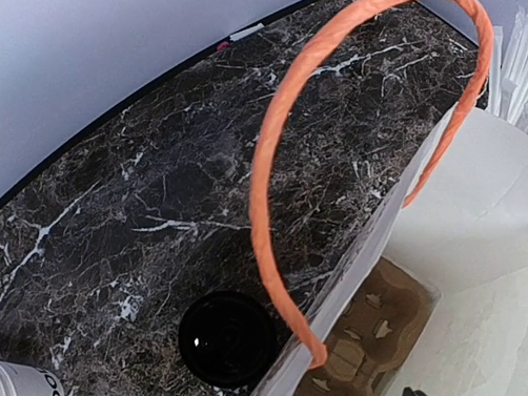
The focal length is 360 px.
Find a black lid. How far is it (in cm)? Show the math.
Pixel: (226, 331)
Endpoints: (179, 339), (276, 339)
Apparent span = 276 - 179 = 97 px
Physical span ≈ 8.8 cm
Distance from the camera = focal length · physical span / apparent span = 360 · 8.8 / 97 = 32.7 cm
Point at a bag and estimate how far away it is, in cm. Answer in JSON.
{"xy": [479, 219], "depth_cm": 19.5}
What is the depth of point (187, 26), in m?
0.47
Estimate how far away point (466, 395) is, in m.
0.18
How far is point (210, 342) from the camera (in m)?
0.32
